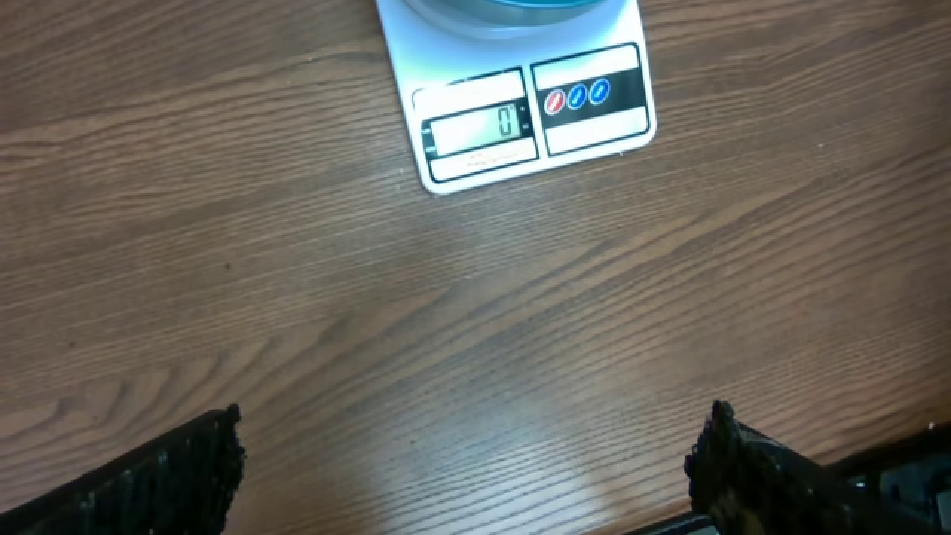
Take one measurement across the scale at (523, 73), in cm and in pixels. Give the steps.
Real size ≈ 15.2 cm
Edge pixels: (401, 99), (644, 43)
Size in the image = sqrt((644 - 401)^2 + (99 - 43)^2) = 249 px
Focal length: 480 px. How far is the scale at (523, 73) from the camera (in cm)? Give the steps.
Distance = focal length * real size / size in the image = 480 * 15.2 / 249 = 29.3 cm
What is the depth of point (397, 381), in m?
0.32
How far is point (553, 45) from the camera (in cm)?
28.8
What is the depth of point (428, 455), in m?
0.33
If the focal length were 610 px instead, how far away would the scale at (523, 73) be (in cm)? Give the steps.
Distance = focal length * real size / size in the image = 610 * 15.2 / 249 = 37.2 cm
